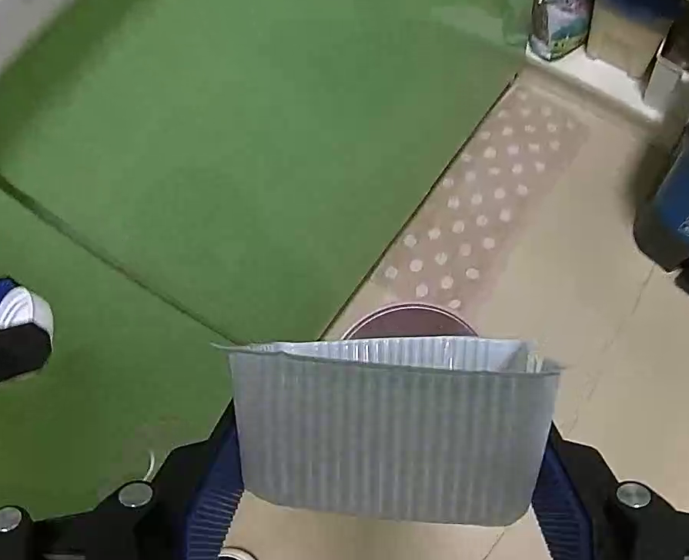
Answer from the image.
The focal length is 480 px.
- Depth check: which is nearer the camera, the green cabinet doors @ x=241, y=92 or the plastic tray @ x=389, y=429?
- The plastic tray is closer to the camera.
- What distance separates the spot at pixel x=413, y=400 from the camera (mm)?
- Around 91 mm.
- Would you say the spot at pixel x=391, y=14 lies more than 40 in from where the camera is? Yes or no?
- no
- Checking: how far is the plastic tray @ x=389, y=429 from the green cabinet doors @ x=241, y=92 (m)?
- Just about 0.329 m.
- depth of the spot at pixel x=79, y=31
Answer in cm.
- About 20.7 cm.
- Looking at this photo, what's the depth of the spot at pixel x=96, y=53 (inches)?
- It's about 8.9 in away.
